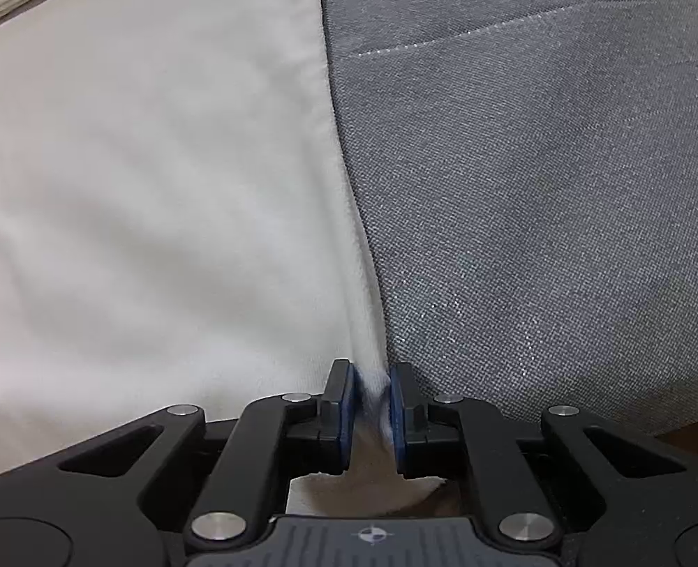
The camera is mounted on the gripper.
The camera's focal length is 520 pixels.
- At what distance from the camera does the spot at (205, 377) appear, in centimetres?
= 17.8
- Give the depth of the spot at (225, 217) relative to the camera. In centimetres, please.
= 19.4
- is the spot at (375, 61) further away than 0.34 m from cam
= Nope.
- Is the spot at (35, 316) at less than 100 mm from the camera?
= Nope.
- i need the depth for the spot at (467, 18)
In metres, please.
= 0.202
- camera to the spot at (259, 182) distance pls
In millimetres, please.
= 196
